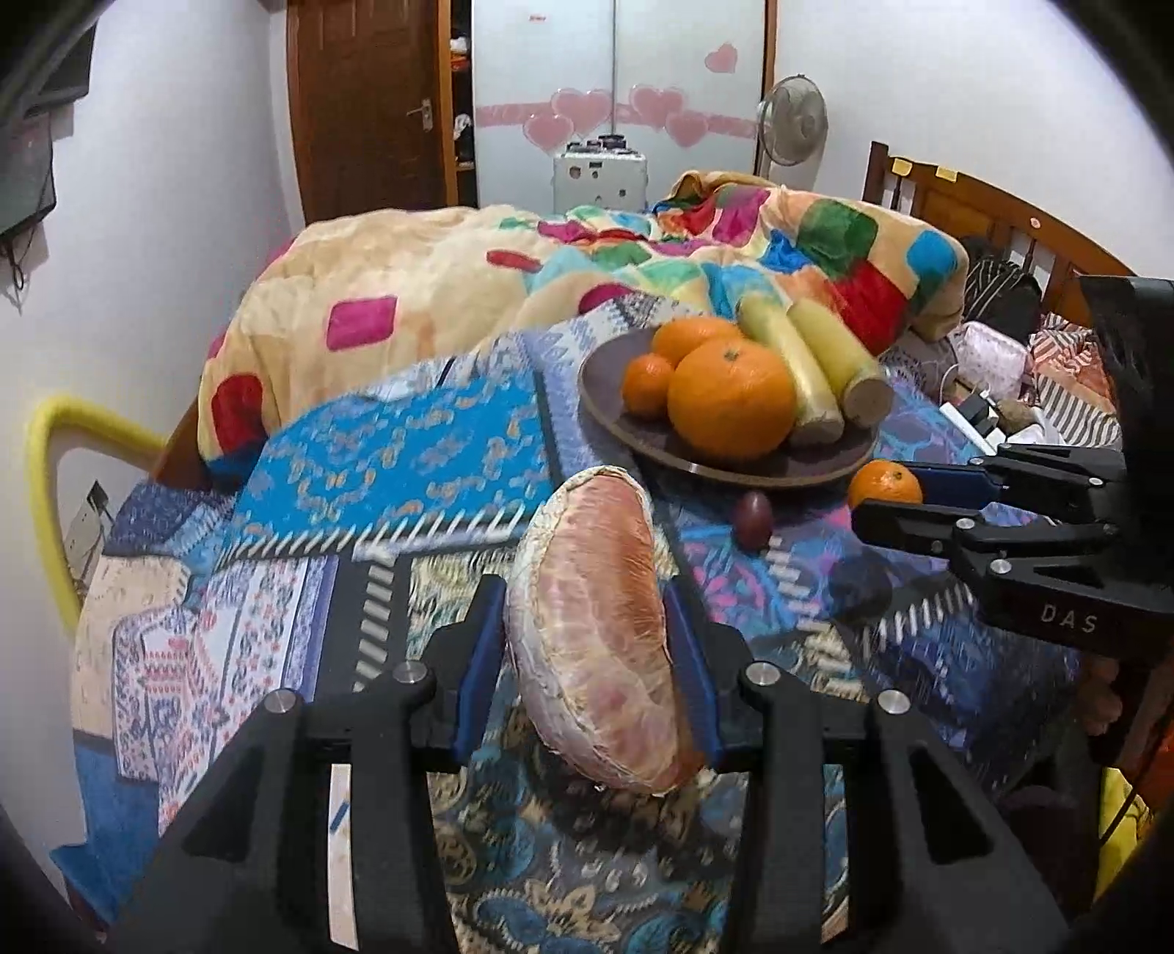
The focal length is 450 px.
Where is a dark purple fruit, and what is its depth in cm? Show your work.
Pixel: (752, 514)
Endpoints: (752, 491), (752, 552)
Apparent size = 552 - 491 = 61 px
True size ≈ 2.8 cm
Depth = focal length × true size / apparent size = 450 × 2.8 / 61 = 20.7 cm
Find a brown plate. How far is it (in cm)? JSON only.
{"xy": [792, 465], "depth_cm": 22.9}
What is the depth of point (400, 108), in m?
1.653
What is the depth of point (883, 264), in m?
0.538
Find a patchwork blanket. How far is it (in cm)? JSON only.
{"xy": [368, 296], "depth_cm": 49.9}
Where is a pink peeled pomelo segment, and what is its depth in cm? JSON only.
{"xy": [585, 610], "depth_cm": 10.2}
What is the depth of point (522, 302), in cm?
51.4
